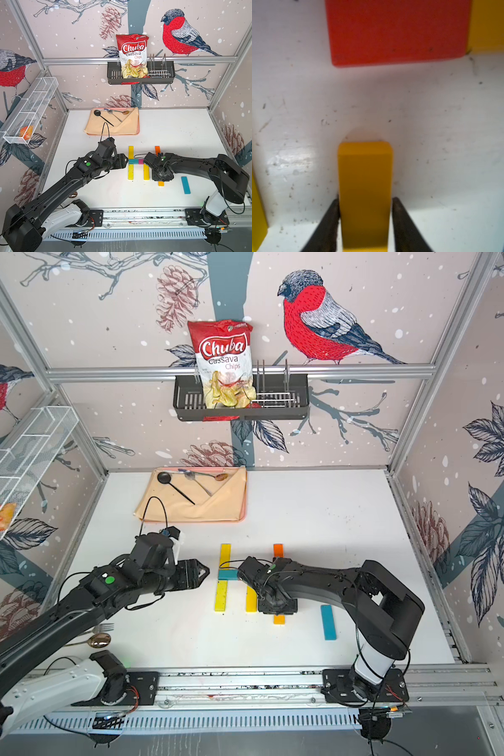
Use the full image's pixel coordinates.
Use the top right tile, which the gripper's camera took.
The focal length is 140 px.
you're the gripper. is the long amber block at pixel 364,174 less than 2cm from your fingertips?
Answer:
no
